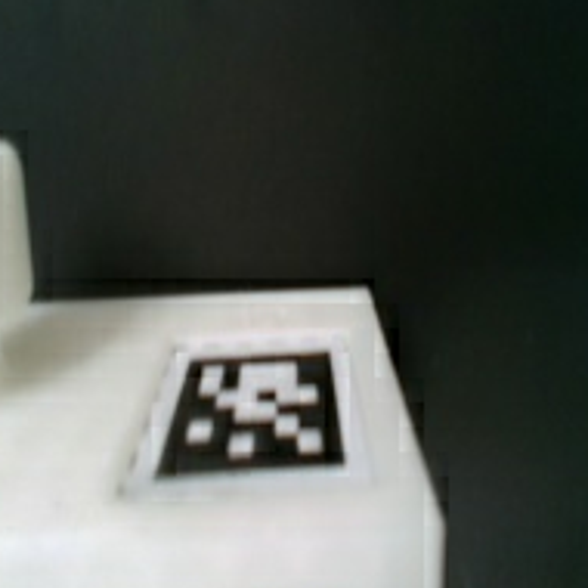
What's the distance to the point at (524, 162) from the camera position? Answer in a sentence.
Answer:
The estimated depth of the point at (524, 162) from the camera is 3.4 in.
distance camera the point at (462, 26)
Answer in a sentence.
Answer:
Looking through the camera, the point at (462, 26) is about 3.2 in away.
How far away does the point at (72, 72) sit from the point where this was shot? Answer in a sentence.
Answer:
From the viewpoint of this photo, the point at (72, 72) is 3.2 in away.
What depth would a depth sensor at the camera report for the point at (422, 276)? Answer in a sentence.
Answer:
Measured from the camera, the point at (422, 276) is 3.5 in away.
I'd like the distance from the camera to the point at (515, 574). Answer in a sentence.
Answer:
The z-distance from the camera to the point at (515, 574) is 4.0 in.
